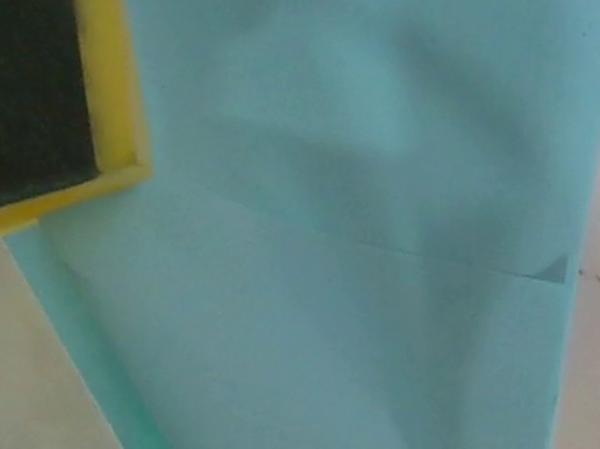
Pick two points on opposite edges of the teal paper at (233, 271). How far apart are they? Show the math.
Physical span ~ 8.4 cm
Endpoints: (24, 238), (565, 324)
Span in the image = sqrt((565 - 24)**2 + (324 - 238)**2) = 548 px
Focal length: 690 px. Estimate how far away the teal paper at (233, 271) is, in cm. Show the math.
Depth = focal length * physical span / span in the image = 690 * 8.4 / 548 = 10.6 cm
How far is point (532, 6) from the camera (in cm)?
11.6
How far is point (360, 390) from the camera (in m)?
0.102
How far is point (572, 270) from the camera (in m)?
0.111
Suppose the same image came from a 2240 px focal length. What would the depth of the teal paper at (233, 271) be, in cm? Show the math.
Depth = focal length * physical span / span in the image = 2240 * 8.4 / 548 = 34.3 cm
